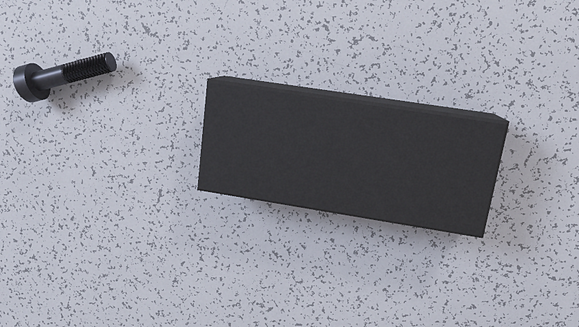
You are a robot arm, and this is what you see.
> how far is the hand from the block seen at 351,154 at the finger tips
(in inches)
about 3.7in
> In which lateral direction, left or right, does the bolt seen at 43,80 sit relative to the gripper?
left
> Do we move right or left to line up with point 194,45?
left
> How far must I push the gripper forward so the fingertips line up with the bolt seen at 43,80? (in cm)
about 12.6cm
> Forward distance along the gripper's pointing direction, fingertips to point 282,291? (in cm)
about 10.0cm
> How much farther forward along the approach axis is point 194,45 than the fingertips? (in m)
about 0.133m
